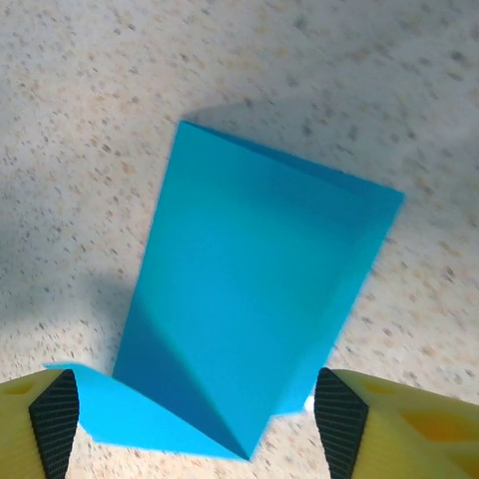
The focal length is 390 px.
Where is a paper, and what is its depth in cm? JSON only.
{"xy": [259, 289], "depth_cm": 15.5}
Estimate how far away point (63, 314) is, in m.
0.232
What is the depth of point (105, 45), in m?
0.182
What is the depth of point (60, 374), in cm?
8.4
